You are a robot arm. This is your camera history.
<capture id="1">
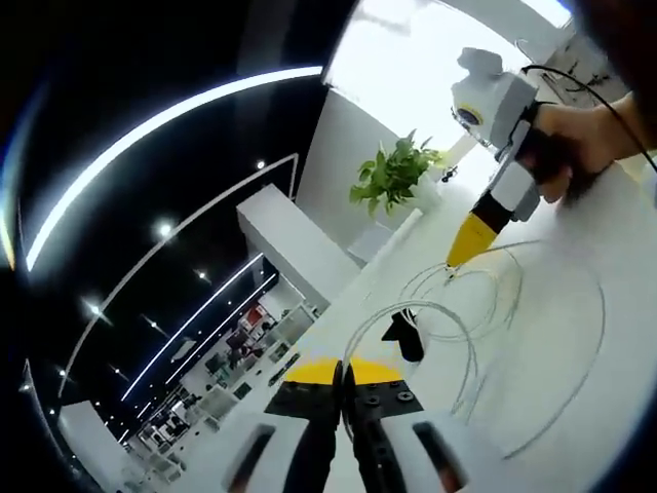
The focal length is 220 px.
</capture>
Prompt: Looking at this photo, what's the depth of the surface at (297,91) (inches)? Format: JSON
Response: {"estimate_in": 82.0}

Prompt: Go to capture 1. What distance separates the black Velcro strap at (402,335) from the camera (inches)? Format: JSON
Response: {"estimate_in": 7.7}

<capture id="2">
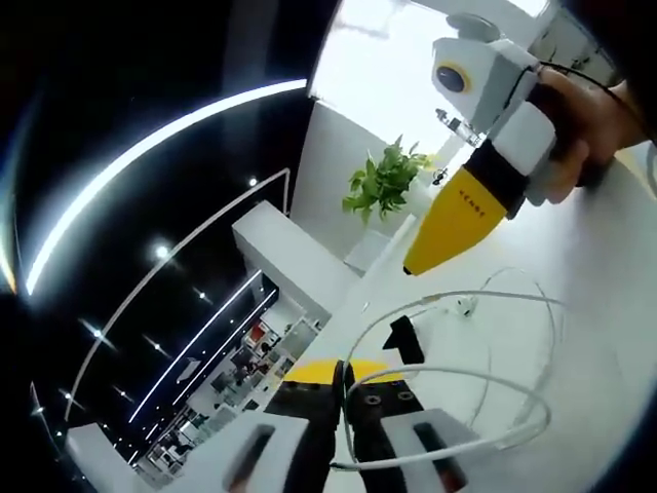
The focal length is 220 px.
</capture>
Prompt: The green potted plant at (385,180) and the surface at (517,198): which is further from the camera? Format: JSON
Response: {"estimate": "green potted plant at (385,180)"}

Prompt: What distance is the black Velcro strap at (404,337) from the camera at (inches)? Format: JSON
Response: {"estimate_in": 7.7}

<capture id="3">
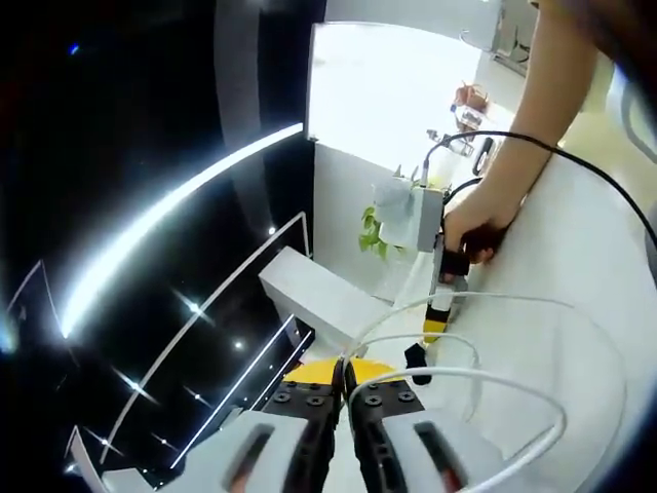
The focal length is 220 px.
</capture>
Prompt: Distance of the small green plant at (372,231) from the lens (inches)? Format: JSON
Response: {"estimate_in": 40.6}

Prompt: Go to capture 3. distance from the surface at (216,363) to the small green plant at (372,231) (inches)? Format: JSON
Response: {"estimate_in": 156.7}

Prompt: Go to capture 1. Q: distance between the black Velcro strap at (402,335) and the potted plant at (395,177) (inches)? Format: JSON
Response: {"estimate_in": 29.5}

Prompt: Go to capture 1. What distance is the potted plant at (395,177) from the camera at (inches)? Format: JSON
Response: {"estimate_in": 31.7}

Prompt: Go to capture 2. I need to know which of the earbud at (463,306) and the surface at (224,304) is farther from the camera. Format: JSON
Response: {"estimate": "surface at (224,304)"}

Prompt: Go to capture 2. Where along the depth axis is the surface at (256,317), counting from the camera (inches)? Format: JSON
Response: {"estimate_in": 182.6}

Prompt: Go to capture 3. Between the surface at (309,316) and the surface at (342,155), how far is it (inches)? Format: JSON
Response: {"estimate_in": 89.5}

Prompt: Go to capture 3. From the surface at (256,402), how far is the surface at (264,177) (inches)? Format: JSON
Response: {"estimate_in": 234.7}

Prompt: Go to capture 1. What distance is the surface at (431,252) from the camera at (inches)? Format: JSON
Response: {"estimate_in": 15.3}

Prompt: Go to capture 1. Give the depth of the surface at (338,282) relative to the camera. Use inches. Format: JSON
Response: {"estimate_in": 118.9}

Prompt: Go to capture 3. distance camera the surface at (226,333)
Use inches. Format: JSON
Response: {"estimate_in": 130.9}

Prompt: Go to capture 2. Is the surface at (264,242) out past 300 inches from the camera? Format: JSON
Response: {"estimate": false}

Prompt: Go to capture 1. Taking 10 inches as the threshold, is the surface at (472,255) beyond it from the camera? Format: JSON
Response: {"estimate": false}

